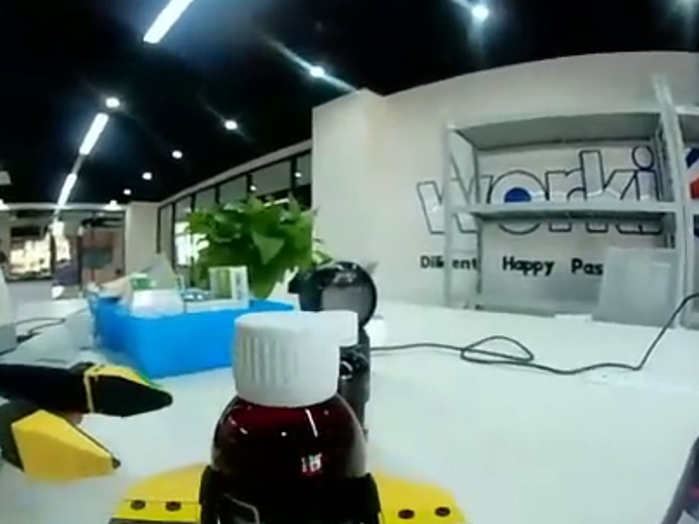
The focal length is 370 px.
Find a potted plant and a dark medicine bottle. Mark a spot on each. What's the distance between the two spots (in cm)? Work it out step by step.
Potted plant: pixel (265, 237), depth ~ 74.7 cm
Dark medicine bottle: pixel (289, 440), depth ~ 8.8 cm
Gap in the image plane ~ 17.3 cm
Depth gap = 74.7 - 8.8 = 65.9 cm
Total distance = sqrt(gap in the image plane**2 + depth gap**2) = sqrt(17.3**2 + 65.9**2) = 68.1 cm
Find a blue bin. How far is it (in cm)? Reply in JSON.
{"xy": [177, 345], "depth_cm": 42.1}
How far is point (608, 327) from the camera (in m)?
0.61
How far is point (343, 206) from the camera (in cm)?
328.5
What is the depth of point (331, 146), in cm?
337.2
